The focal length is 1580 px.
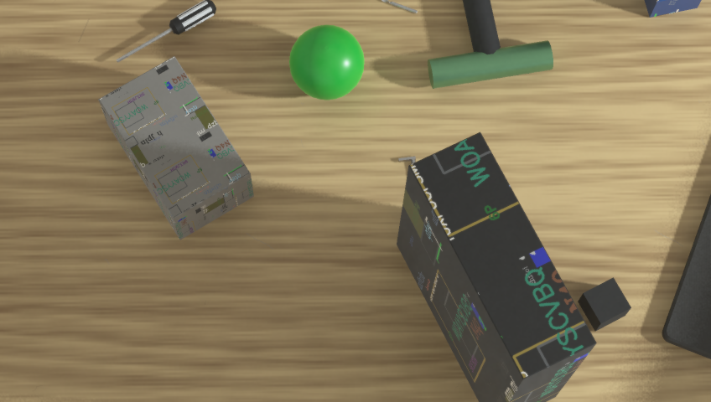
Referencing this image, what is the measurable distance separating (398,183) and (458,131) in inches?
2.88

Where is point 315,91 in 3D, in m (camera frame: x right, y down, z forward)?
(-0.035, -0.096, 1.391)

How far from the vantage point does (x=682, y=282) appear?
1.375 m

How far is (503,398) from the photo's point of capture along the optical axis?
4.065 feet

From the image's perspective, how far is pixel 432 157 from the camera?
1.186m

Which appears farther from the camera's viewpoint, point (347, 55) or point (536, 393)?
point (347, 55)

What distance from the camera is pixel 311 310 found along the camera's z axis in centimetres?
137.4

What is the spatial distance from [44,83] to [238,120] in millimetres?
180

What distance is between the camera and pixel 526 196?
140.8 centimetres

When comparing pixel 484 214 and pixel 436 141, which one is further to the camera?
pixel 436 141

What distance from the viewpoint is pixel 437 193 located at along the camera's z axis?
3.864 feet

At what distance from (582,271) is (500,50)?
212 millimetres

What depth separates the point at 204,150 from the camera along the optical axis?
1346mm

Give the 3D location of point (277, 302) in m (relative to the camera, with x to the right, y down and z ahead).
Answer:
(-0.068, 0.088, 1.376)

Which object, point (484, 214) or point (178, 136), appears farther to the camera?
point (178, 136)

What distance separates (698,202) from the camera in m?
1.410

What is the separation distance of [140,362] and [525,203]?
1.197 ft
